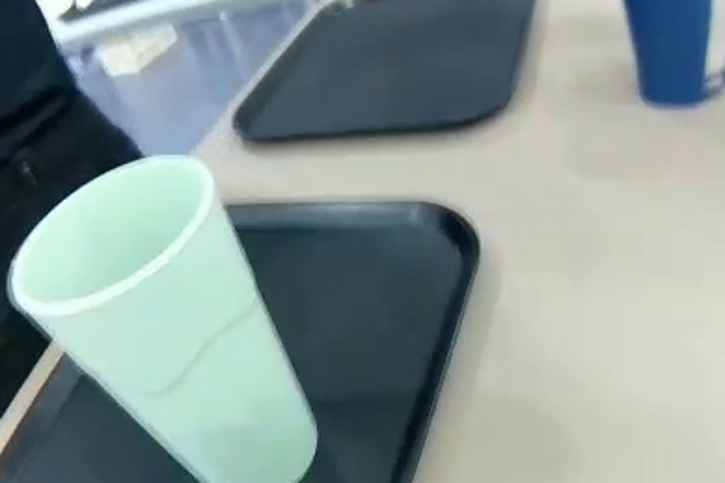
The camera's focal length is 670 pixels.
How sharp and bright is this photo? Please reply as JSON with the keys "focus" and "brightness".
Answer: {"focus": "soft and somewhat blurry", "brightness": "bright"}
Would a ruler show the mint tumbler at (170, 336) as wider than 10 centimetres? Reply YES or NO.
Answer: NO
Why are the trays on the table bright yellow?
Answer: They aren't; they're dark, nearly black.
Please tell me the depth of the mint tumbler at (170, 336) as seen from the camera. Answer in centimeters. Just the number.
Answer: 23.4
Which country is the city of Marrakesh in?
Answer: Morocco
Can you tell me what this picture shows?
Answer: A pale green cup is tilted over a dark tray on a light tabletop, with a second dark tray and a blue cup farther back.
